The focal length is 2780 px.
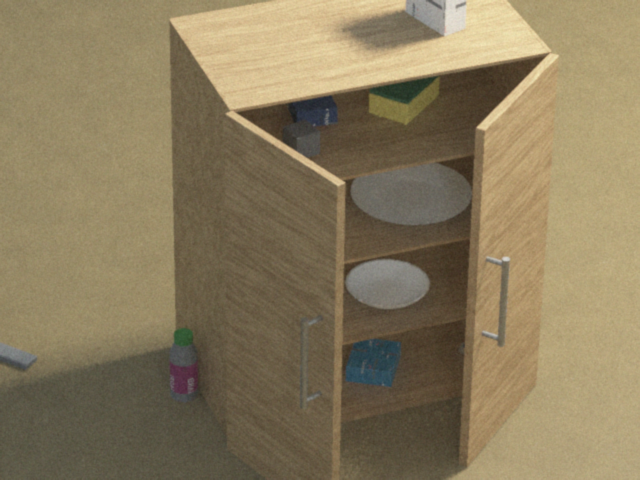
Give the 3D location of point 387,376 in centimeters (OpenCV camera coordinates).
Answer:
(10.4, 21.0, 428.0)

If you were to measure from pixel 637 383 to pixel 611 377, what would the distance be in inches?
1.65

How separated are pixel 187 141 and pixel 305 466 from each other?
1.671 feet

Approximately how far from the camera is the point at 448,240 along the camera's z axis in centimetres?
410.8

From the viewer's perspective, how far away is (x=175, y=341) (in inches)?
165.86

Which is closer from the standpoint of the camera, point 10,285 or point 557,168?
point 10,285

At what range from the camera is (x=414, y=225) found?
4139mm

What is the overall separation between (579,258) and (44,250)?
88.7 centimetres

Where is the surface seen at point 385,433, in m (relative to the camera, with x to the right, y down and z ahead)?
(0.099, 0.293, 4.202)

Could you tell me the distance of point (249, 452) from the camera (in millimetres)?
4113

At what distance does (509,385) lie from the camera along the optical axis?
165.24 inches

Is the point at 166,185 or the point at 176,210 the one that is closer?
the point at 176,210

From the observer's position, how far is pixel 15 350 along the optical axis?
171.18 inches

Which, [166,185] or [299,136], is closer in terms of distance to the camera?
[299,136]

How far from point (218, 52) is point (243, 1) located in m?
1.362

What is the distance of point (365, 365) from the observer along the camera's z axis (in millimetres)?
4289

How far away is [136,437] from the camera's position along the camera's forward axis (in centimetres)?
418.6
